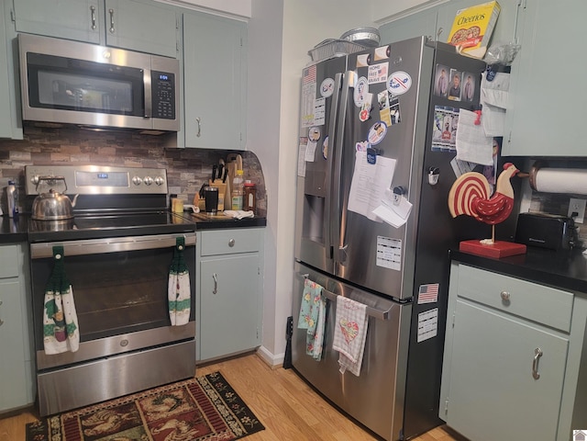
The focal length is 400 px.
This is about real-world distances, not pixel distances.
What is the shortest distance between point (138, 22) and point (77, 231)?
126 cm

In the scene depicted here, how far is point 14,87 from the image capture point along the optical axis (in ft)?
6.72

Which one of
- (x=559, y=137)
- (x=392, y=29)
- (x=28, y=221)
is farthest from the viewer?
(x=392, y=29)

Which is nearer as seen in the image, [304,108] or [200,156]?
[304,108]

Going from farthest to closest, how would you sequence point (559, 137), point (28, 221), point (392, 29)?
point (392, 29) > point (28, 221) > point (559, 137)

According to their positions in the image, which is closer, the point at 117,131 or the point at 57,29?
the point at 57,29

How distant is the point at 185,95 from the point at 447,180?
1.63 meters

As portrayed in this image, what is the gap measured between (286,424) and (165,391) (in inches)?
28.2

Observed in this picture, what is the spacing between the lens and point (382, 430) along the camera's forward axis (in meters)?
1.86

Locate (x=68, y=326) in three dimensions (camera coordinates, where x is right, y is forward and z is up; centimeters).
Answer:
(-107, 191, -51)

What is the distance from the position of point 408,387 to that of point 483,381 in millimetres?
319

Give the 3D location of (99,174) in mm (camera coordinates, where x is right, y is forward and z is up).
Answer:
(-1193, 2457, 285)

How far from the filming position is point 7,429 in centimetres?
189

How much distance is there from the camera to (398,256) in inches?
68.2

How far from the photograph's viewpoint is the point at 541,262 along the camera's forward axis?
1645 mm

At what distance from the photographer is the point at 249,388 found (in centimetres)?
230

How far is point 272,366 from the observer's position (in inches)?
98.5

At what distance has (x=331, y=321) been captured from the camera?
2094mm

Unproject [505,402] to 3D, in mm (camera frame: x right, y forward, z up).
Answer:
(879, 1654, -754)

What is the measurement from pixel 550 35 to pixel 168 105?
6.49 ft

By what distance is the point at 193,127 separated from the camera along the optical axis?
2533 mm

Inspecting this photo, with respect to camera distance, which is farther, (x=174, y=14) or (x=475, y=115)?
(x=174, y=14)

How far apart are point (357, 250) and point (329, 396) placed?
848mm
